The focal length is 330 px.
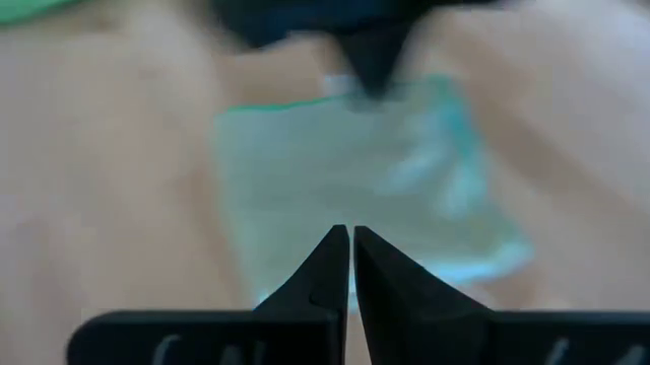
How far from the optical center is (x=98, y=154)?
0.962ft

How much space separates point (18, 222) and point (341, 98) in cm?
29.3

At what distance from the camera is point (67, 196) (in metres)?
0.277

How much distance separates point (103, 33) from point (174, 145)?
0.585ft

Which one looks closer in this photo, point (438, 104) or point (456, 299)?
point (456, 299)

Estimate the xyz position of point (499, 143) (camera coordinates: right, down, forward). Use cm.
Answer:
(15.4, -3.3, 28.5)

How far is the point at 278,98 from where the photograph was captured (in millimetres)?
312

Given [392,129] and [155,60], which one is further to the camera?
[155,60]

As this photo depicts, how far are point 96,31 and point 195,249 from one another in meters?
0.283

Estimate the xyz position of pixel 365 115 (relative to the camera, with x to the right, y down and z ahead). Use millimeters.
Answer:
(39, -60, 301)

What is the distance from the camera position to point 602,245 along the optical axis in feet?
0.806

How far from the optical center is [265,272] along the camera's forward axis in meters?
0.246

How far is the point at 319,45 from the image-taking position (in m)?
0.339

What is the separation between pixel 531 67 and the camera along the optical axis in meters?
0.319

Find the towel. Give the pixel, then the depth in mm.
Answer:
[354, 173], 277 mm

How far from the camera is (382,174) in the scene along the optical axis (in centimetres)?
27.6

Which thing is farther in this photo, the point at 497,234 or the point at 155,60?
the point at 155,60

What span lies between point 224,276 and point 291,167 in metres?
0.101
